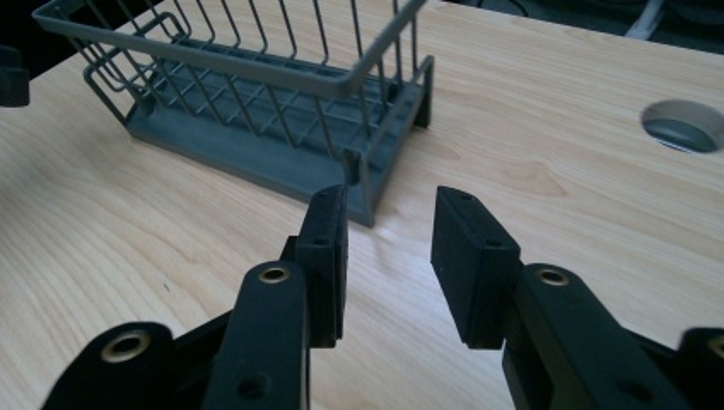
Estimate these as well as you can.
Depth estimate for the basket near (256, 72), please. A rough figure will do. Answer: about 18 centimetres
